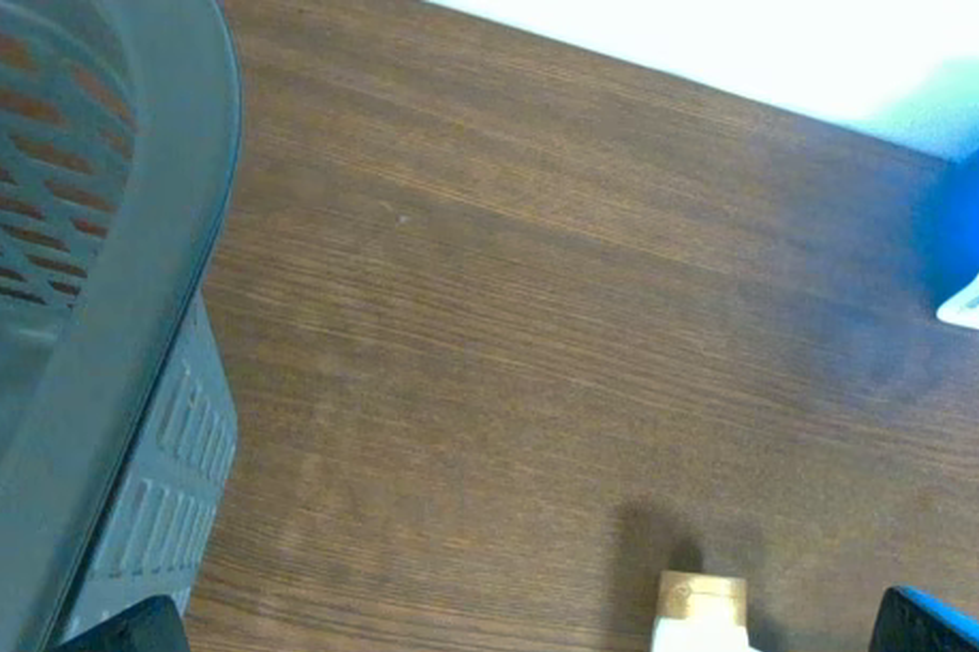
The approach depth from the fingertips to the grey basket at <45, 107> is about 147 millimetres.
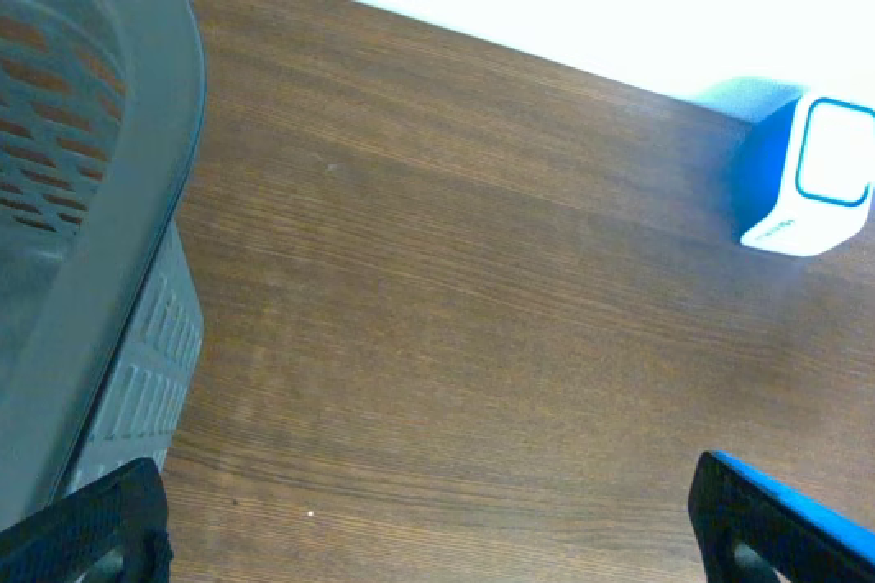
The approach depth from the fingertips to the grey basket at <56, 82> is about 149 millimetres.
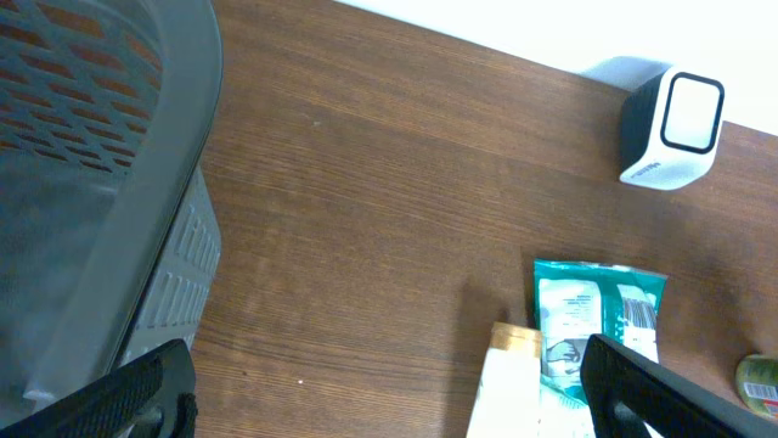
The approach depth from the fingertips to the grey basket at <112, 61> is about 147 millimetres.
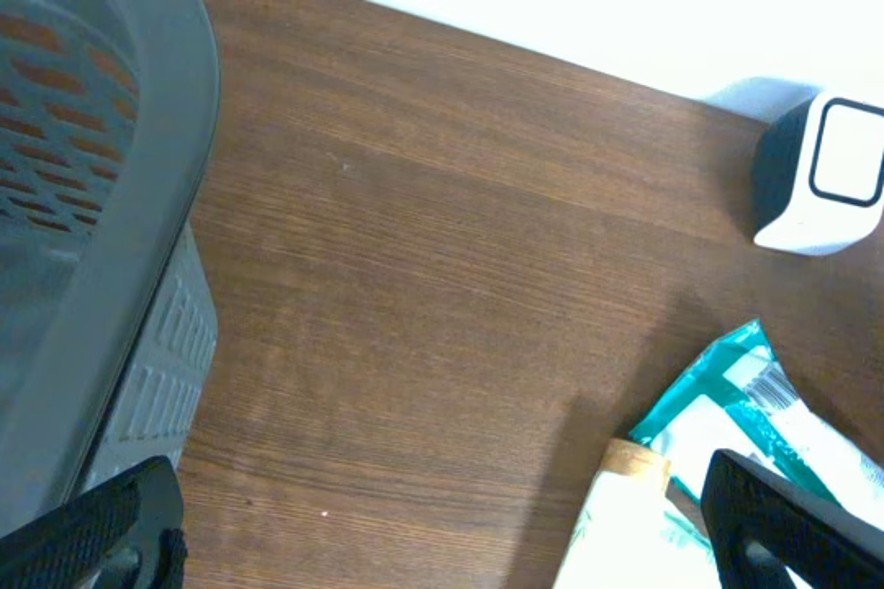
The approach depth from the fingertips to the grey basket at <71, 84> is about 148 millimetres.
